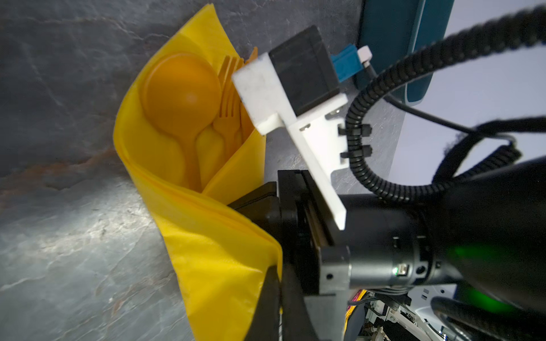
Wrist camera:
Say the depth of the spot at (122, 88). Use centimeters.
10 cm

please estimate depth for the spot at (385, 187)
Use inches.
5 in

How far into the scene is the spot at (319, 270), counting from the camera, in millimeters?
77 mm

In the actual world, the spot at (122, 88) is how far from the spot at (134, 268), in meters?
0.10 m

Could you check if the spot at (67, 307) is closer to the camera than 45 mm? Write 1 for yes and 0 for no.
0

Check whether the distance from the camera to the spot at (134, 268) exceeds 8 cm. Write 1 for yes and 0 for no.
1

